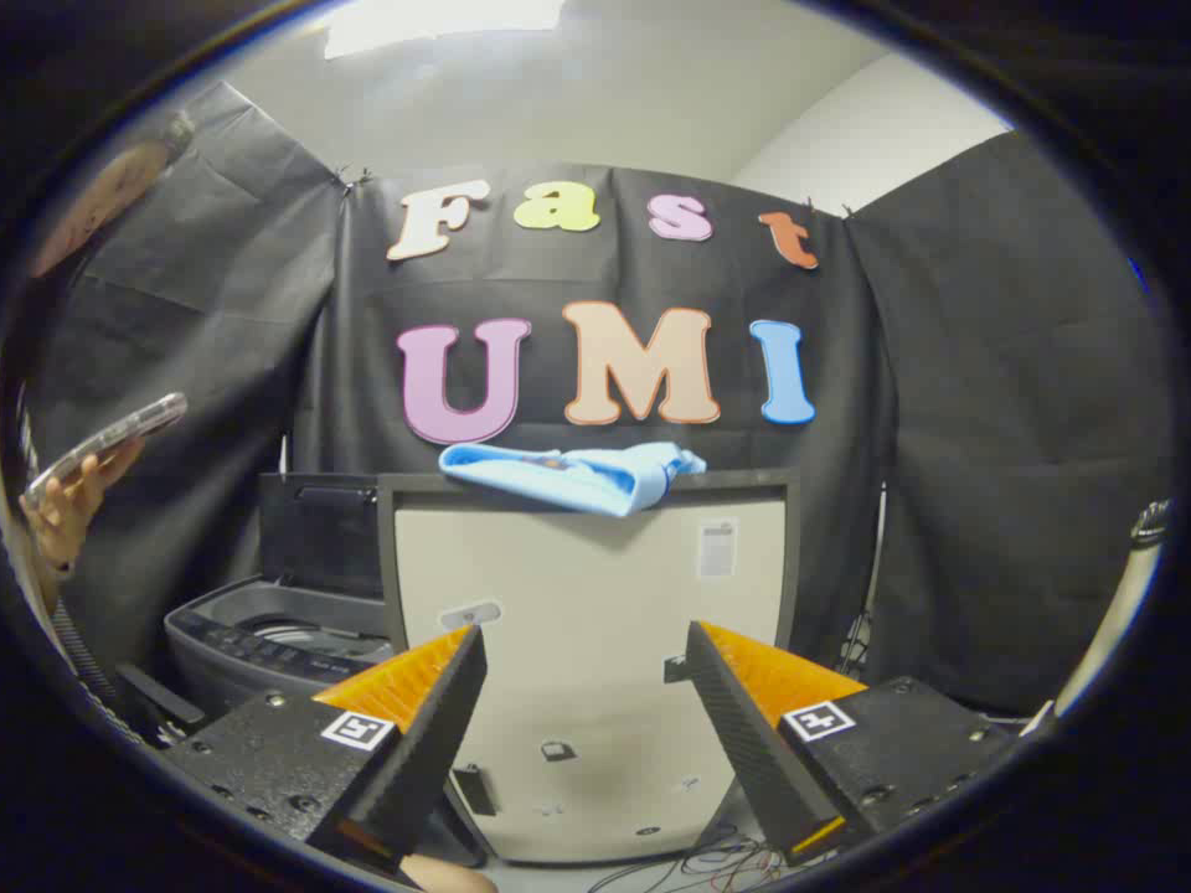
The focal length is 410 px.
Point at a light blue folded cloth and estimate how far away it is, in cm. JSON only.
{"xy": [573, 475], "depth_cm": 31.4}
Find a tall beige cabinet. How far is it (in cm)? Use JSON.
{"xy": [583, 619], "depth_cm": 31.5}
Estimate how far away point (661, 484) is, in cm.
30.2
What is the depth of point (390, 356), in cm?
78.8
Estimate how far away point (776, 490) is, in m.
0.34
